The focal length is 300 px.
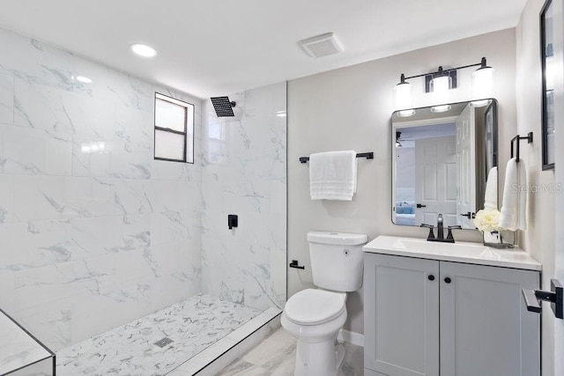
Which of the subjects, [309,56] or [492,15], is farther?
[309,56]

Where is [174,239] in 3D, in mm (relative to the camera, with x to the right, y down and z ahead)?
(-1072, 516, 2977)

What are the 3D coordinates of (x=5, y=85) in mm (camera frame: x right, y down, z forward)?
(-1758, -650, 1907)

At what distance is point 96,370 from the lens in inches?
76.7

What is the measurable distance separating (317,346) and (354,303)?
635 mm

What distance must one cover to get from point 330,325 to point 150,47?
88.4 inches

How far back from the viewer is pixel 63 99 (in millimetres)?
2184

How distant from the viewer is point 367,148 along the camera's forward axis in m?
2.36

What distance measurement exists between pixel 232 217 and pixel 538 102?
2466 mm

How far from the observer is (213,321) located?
8.68 feet

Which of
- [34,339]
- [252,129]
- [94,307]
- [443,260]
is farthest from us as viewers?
[252,129]

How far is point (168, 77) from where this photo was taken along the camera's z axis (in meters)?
2.67

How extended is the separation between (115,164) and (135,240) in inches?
26.9

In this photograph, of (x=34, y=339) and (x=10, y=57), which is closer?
(x=34, y=339)

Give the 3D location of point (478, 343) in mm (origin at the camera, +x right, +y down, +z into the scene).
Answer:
(1010, 800, 1537)

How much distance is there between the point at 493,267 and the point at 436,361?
23.8 inches

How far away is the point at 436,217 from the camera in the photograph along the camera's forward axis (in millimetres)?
2098

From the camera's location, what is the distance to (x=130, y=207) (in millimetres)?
2605

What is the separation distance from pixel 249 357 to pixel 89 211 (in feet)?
5.39

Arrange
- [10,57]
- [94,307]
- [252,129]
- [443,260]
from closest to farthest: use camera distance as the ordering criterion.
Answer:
[443,260] → [10,57] → [94,307] → [252,129]

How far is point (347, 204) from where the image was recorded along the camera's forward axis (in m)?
2.44

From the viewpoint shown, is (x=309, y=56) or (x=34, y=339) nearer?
(x=34, y=339)

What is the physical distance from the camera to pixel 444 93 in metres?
2.08
